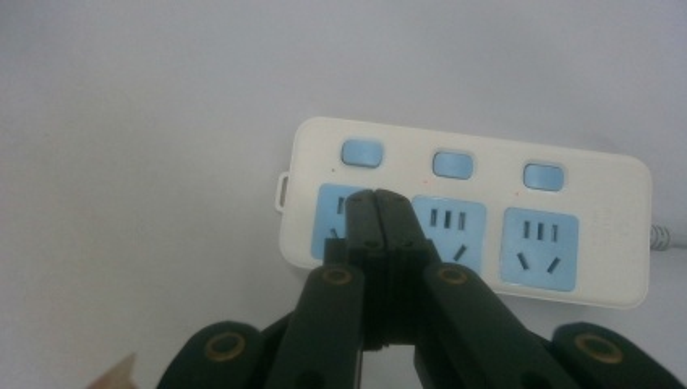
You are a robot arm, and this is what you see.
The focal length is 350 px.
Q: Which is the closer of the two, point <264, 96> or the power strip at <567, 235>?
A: power strip at <567, 235>
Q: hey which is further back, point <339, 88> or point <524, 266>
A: point <339, 88>
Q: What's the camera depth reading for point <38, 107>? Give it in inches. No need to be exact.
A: 8
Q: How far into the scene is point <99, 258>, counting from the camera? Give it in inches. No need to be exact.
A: 7
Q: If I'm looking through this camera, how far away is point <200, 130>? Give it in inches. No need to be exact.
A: 8
